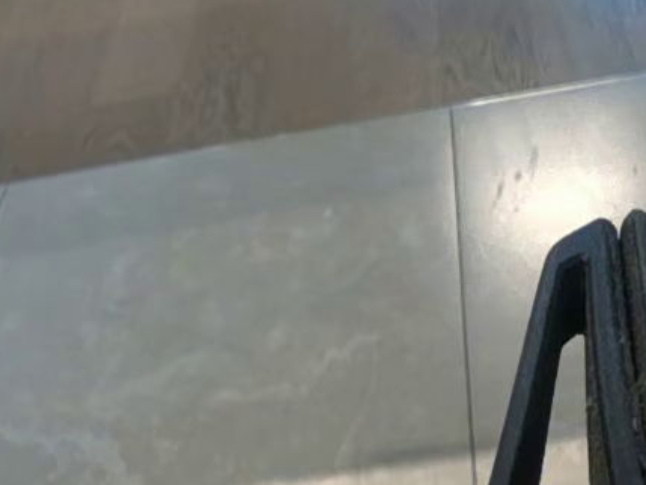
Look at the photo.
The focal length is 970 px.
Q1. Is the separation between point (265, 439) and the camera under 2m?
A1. Yes.

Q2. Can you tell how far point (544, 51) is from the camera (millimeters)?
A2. Its depth is about 1253mm.

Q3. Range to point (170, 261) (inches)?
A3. Roughly 46.4in from the viewpoint.

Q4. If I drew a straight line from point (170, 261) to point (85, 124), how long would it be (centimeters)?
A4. Just about 33.3cm.

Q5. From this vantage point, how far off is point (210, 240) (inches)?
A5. Depth: 46.6in.

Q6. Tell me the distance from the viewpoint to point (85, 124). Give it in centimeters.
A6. 141.8cm.

